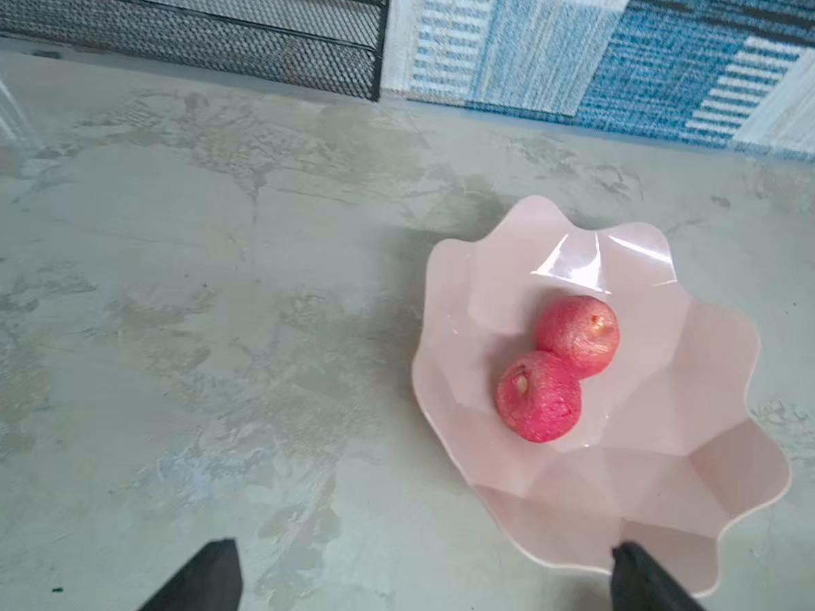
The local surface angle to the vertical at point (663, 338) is 50°.
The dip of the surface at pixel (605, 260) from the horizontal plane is 49°.
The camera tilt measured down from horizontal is 58°.
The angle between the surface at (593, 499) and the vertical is 63°.
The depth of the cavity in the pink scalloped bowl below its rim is 5.9 cm.
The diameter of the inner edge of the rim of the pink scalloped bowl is 23.2 cm.
